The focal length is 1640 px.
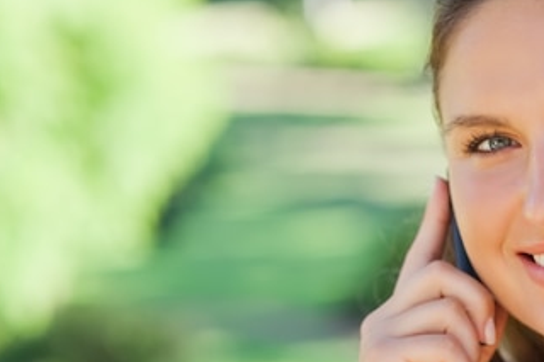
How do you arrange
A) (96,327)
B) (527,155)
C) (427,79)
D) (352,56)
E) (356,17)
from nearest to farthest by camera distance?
(527,155)
(427,79)
(96,327)
(352,56)
(356,17)

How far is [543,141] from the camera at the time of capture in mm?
1772

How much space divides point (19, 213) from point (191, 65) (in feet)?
6.35

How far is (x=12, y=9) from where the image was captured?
10183 mm

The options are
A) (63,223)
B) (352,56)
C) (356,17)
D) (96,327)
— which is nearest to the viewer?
(63,223)

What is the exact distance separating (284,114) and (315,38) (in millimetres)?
7789

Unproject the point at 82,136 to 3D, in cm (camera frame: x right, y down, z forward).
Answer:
(-129, -30, 1119)

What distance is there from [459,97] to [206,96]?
10507 millimetres

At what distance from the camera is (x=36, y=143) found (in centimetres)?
1070

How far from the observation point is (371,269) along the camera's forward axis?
1487cm

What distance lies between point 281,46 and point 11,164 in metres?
30.6

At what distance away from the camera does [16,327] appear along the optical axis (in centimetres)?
1268

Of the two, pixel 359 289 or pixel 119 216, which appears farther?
pixel 359 289

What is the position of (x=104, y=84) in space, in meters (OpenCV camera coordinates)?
(-1.13, -0.65, 11.15)

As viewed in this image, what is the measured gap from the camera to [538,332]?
203 cm

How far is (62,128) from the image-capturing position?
10968 mm

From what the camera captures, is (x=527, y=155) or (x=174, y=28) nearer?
(x=527, y=155)

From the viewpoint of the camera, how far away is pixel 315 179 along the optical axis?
27.2 metres

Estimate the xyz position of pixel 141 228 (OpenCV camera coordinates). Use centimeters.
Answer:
(-99, 36, 1257)

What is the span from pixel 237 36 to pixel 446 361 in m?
40.5

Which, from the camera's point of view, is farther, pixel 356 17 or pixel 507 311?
pixel 356 17

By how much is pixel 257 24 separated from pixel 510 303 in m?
41.9

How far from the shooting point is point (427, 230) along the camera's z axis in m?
2.07
